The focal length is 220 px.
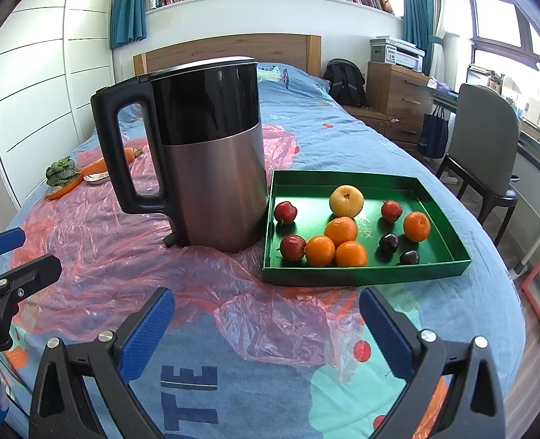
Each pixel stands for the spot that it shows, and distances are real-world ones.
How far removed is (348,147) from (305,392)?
57.0 cm

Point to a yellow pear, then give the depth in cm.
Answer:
[346, 200], 30.7 cm

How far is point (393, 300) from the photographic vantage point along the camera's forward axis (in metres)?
0.22

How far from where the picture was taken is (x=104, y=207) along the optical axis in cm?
36.4

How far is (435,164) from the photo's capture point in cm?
150.8

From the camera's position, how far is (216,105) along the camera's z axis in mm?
180

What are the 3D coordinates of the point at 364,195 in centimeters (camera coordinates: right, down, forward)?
(17.3, -4.5, 37.8)

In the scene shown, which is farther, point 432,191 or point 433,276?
point 432,191

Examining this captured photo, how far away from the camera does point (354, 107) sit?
1485mm

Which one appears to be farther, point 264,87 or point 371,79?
point 371,79

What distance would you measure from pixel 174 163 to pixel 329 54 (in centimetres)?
187.3

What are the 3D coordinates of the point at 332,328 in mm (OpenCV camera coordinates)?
(60, 105, 188)

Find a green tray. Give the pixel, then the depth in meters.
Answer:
(363, 272), 0.227 meters

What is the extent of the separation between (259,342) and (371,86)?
79.48 inches

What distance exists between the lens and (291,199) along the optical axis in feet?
1.23

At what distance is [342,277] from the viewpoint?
0.23 m

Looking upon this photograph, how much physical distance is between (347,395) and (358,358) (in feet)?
0.13

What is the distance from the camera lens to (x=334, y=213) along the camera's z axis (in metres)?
0.32

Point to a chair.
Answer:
(488, 144)
